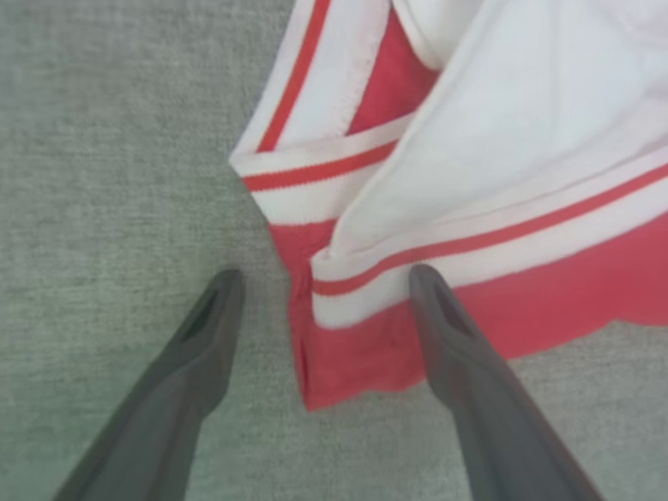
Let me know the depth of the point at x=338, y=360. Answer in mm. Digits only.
106

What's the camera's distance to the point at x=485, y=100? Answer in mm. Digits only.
88

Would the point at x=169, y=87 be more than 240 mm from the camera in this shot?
nope

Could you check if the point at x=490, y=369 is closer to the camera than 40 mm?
nope

